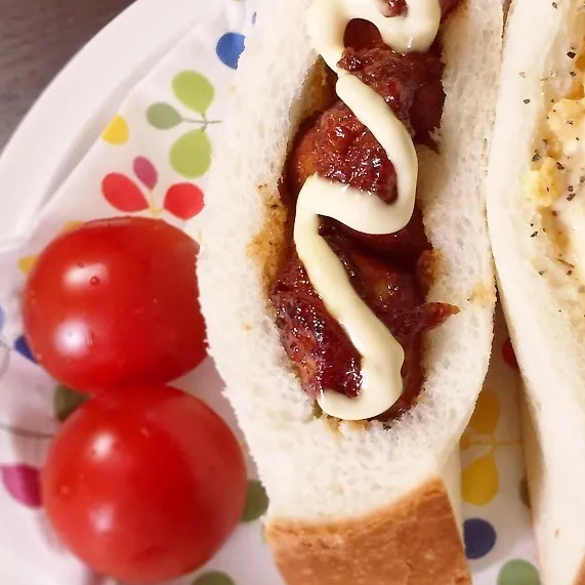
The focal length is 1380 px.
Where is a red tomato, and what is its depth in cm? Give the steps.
Location: (143, 484)
Opposite edges: (43, 500), (244, 467)
Size in the image = sqrt((244 - 43)**2 + (500 - 467)**2) = 204 px
True size ~ 3.1 cm
Distance = focal length * true size / size in the image = 1380 * 3.1 / 204 = 21.0 cm
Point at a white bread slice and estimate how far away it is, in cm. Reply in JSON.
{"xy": [568, 382], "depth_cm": 19.9}
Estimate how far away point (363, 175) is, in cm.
19.3
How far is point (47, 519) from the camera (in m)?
0.21
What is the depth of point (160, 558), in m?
0.21
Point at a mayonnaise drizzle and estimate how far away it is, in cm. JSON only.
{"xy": [386, 135], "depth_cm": 19.2}
